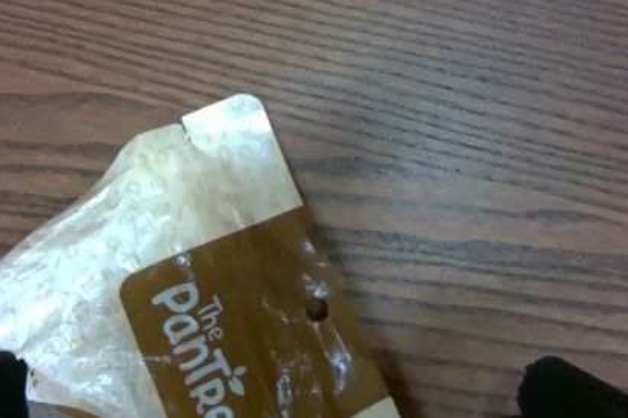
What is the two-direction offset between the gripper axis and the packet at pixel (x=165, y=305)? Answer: 38 millimetres to the left, then 22 millimetres down
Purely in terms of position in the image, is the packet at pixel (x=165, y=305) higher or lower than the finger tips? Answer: Higher
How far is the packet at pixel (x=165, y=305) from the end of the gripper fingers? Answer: Approx. 69 millimetres
